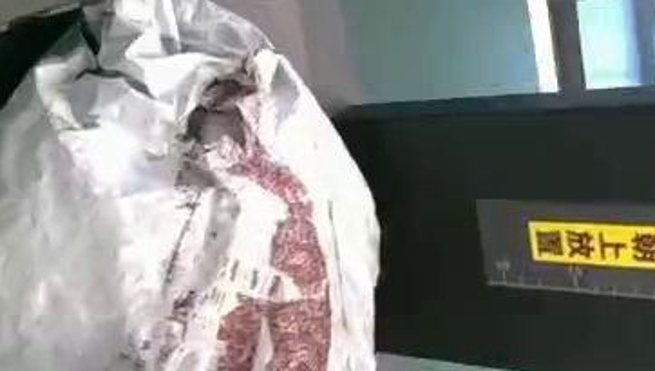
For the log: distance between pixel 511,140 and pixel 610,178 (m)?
Roughly 0.054 metres in a straight line.
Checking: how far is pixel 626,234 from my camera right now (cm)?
Maybe 36.9 centimetres.
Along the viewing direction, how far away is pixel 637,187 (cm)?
I'd say 35.9 centimetres.
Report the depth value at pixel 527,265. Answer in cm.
It's roughly 40.7 centimetres from the lens.
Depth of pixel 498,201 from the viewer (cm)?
It's roughly 40.7 centimetres from the lens.
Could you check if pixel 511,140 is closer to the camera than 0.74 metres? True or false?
true
